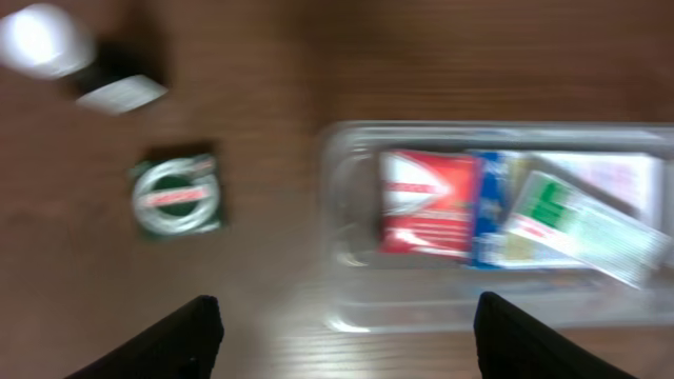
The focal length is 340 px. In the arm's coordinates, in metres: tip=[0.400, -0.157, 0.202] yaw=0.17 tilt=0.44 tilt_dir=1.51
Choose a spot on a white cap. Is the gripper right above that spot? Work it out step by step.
White cap: at (47, 48)
Spot straight below the gripper: (312, 220)
Gap right in the picture ≈ -0.143 m
Gap up in the picture ≈ 0.103 m
Picture right, in the arm's axes = (cos(yaw), sin(yaw)) = (cos(0.17), sin(0.17)) = (0.986, 0.169)
Picture up, in the arm's axes = (-sin(yaw), cos(yaw)) = (-0.169, 0.986)
Move = gap right * picture right + gap up * picture up = -0.143 * (0.986, 0.169) + 0.103 * (-0.169, 0.986) = (-0.158, 0.077) m
New position = tip + move = (0.400, -0.157) + (-0.158, 0.077) = (0.242, -0.080) m
Length of the move = sqrt((-0.158)^2 + 0.077^2) = 0.176 m
Lined up (within 0.02 m)? 0.176 >= 0.02, so no
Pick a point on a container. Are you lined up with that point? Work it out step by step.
Container: at (394, 293)
Spot straight below the gripper: (312, 220)
Gap right in the picture ≈ 0.076 m
Gap up in the picture ≈ -0.068 m
Picture right, in the arm's axes = (cos(yaw), sin(yaw)) = (cos(0.17), sin(0.17)) = (0.986, 0.169)
Picture up, in the arm's axes = (-sin(yaw), cos(yaw)) = (-0.169, 0.986)
Move = gap right * picture right + gap up * picture up = 0.076 * (0.986, 0.169) + (-0.068) * (-0.169, 0.986) = (0.086, -0.054) m
New position = tip + move = (0.400, -0.157) + (0.086, -0.054) = (0.486, -0.211) m
Length of the move = sqrt(0.086^2 + (-0.054)^2) = 0.102 m
Lined up (within 0.02 m)? 0.102 >= 0.02, so no
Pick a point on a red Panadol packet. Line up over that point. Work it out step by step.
Red Panadol packet: at (429, 178)
Spot straight below the gripper: (312, 220)
Gap right in the picture ≈ 0.086 m
Gap up in the picture ≈ 0.038 m
Picture right, in the arm's axes = (cos(yaw), sin(yaw)) = (cos(0.17), sin(0.17)) = (0.986, 0.169)
Picture up, in the arm's axes = (-sin(yaw), cos(yaw)) = (-0.169, 0.986)
Move = gap right * picture right + gap up * picture up = 0.086 * (0.986, 0.169) + 0.038 * (-0.169, 0.986) = (0.078, 0.052) m
New position = tip + move = (0.400, -0.157) + (0.078, 0.052) = (0.478, -0.105) m
Length of the move = sqrt(0.078^2 + 0.052^2) = 0.094 m
Already lined up (within 0.02 m)? 0.094 >= 0.02, so no
